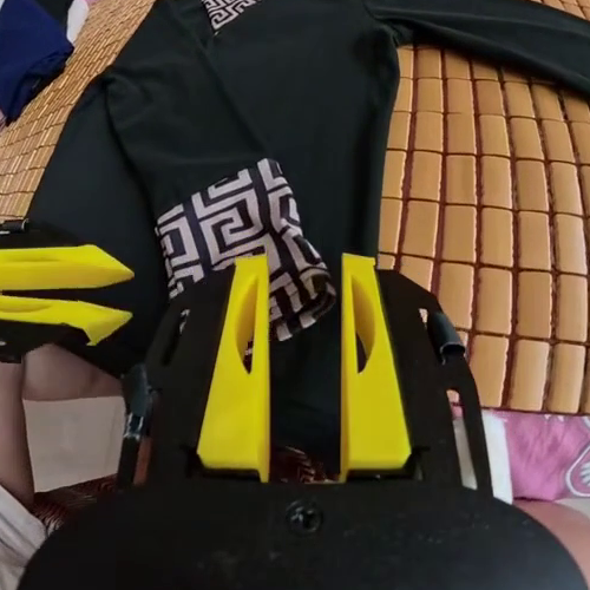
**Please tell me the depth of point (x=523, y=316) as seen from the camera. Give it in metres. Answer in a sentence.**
I'd say 0.161 m.

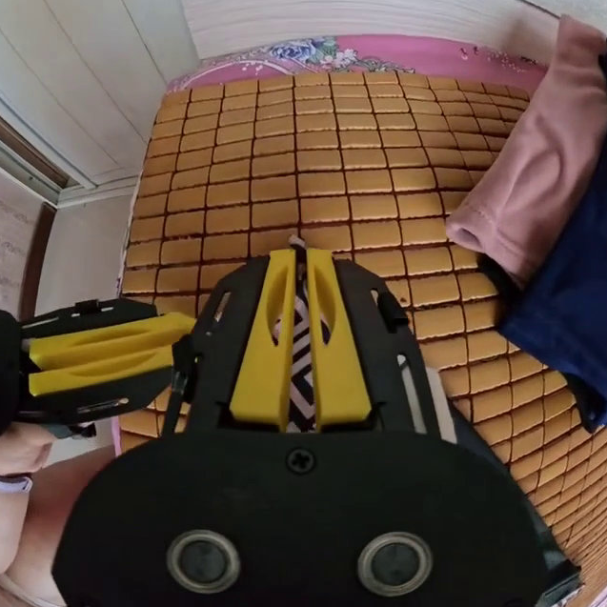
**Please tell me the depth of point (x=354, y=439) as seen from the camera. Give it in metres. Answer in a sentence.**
I'd say 0.055 m.

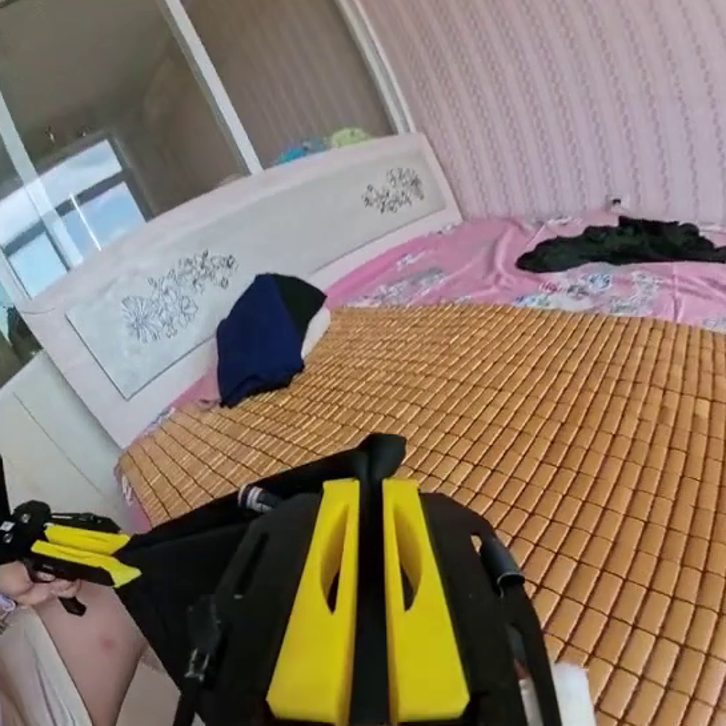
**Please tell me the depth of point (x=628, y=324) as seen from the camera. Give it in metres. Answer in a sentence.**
I'd say 0.634 m.

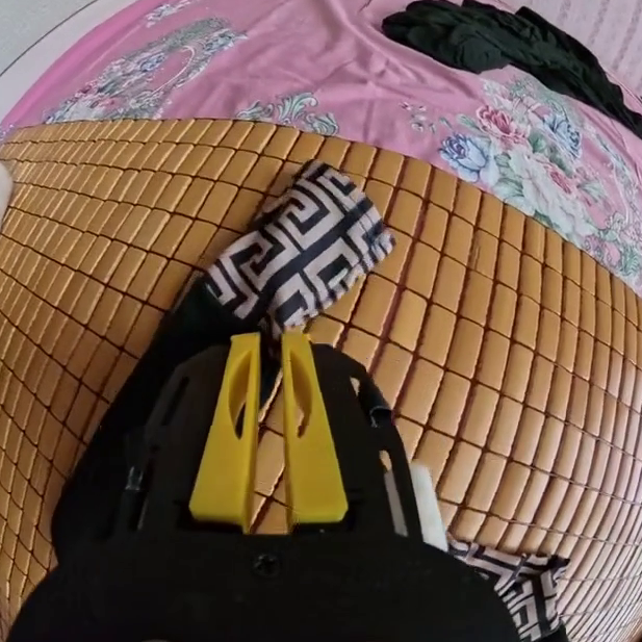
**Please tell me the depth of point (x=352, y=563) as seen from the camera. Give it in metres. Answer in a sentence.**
I'd say 0.043 m.

